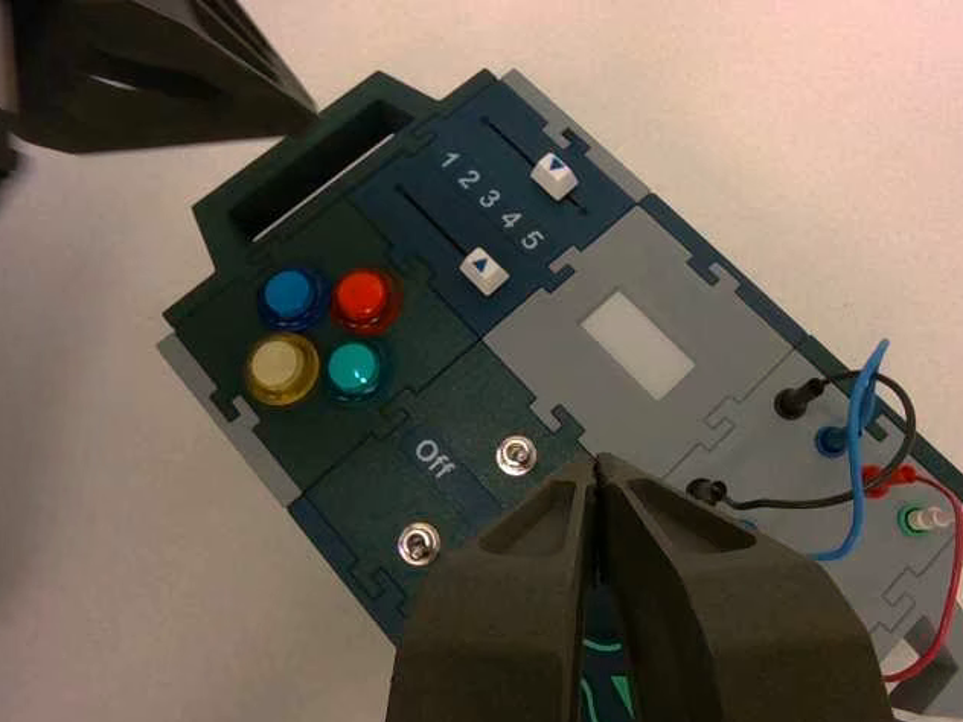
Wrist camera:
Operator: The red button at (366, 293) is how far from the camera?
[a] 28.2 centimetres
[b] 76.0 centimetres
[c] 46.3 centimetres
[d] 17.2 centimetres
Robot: [a] 28.2 centimetres
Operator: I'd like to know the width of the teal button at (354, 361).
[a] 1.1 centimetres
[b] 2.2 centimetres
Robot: [b] 2.2 centimetres
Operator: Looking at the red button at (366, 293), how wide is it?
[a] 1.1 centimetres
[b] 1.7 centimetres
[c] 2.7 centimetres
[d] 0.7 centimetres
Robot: [c] 2.7 centimetres
